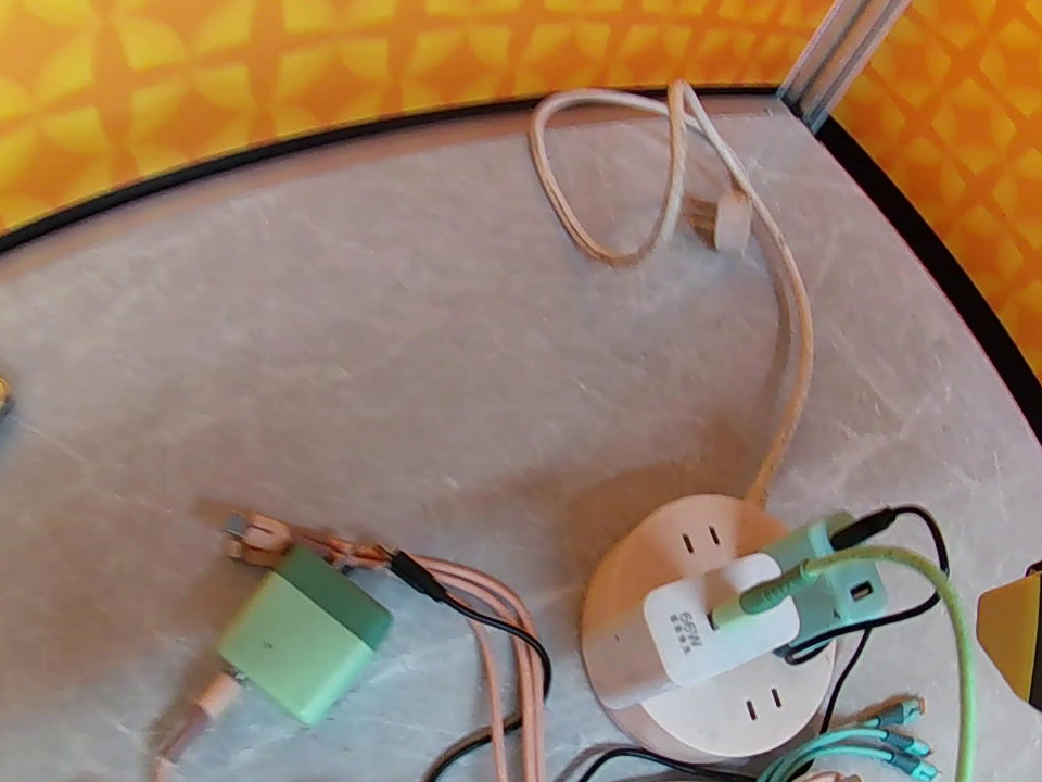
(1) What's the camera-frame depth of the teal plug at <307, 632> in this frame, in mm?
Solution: 222 mm
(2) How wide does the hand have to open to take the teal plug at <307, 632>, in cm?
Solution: 4.1 cm
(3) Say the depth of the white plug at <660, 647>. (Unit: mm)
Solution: 199 mm
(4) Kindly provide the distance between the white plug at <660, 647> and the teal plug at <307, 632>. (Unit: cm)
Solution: 10.7 cm
